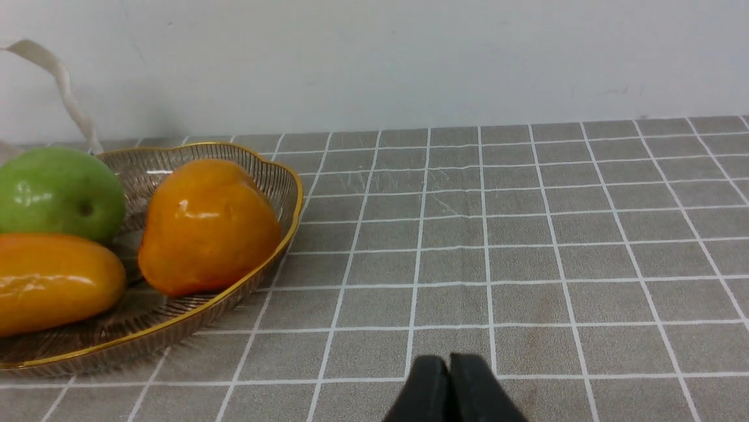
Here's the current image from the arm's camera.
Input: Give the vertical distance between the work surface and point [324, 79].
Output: It's 5.2 centimetres up.
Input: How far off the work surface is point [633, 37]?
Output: It's 8.0 centimetres up.
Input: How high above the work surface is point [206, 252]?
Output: Its height is 4.7 centimetres.
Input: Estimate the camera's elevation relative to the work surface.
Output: It's 24.4 centimetres up.
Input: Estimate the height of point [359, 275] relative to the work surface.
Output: Its height is 0.0 centimetres.
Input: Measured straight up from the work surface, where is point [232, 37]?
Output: Its height is 9.5 centimetres.
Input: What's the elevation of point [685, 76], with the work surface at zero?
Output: Its height is 4.1 centimetres.
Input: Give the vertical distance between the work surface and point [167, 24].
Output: It's 10.9 centimetres up.
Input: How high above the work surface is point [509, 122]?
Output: Its height is 0.0 centimetres.
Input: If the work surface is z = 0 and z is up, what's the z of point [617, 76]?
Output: It's 4.4 centimetres up.
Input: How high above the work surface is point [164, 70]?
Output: Its height is 6.7 centimetres.
